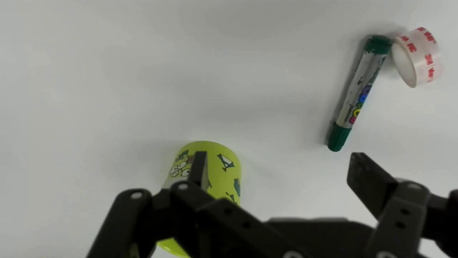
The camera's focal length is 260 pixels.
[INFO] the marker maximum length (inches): 4.8
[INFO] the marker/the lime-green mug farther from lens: lime-green mug
